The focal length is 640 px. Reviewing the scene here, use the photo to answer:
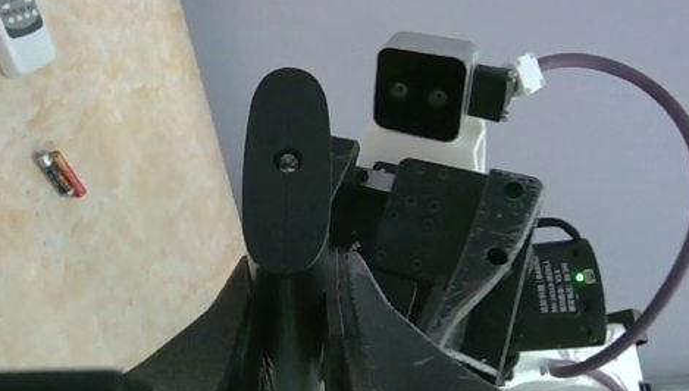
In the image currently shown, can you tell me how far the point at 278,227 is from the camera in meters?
0.102

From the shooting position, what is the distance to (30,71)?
0.457 metres

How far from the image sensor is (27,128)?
463mm

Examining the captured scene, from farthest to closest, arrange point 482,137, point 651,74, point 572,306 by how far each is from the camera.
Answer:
point 651,74 > point 572,306 > point 482,137

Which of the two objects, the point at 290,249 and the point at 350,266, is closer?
the point at 290,249

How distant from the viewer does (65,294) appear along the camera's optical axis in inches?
19.03

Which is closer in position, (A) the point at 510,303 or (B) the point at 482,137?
(A) the point at 510,303

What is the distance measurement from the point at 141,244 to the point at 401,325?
53.5cm

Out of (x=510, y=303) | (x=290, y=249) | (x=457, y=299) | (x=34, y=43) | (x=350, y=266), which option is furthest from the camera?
(x=34, y=43)

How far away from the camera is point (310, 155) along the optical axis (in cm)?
10.6

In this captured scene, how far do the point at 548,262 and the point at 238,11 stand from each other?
0.591m

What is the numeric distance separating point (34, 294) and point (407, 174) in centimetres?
32.0

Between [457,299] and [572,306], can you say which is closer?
[457,299]

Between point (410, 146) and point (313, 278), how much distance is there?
0.661 ft

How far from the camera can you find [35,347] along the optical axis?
0.445 m

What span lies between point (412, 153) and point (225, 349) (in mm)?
217

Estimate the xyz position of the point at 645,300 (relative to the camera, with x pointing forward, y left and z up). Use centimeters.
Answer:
(85.6, -39.2, -13.7)

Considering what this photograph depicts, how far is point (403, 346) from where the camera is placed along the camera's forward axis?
0.097 metres

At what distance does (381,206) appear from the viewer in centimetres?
27.7

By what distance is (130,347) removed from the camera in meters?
0.562

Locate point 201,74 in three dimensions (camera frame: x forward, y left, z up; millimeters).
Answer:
(834, 191, 162)

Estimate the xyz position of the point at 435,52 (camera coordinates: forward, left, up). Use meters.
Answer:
(0.279, -0.039, 0.062)

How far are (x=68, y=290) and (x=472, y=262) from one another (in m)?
0.372
